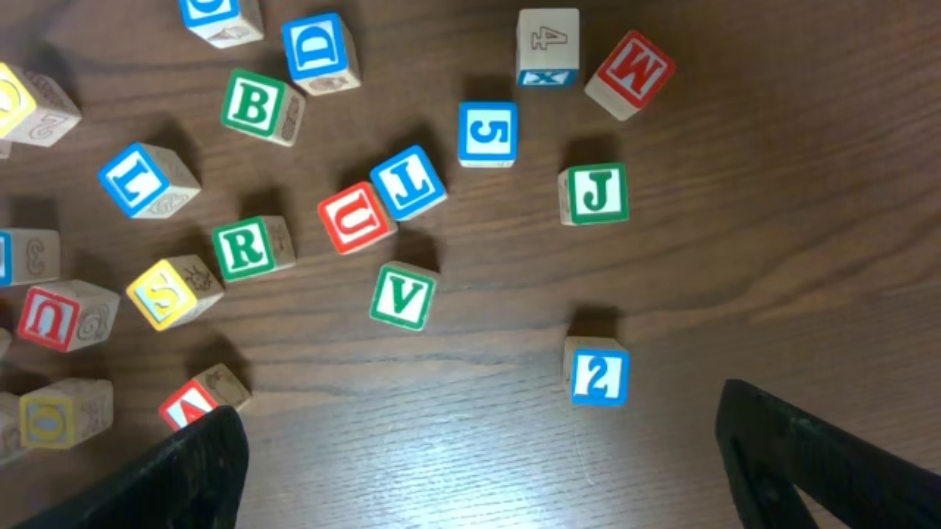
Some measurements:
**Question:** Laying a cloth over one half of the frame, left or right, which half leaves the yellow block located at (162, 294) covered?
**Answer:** left

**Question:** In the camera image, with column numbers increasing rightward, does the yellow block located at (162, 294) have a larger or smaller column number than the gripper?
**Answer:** smaller

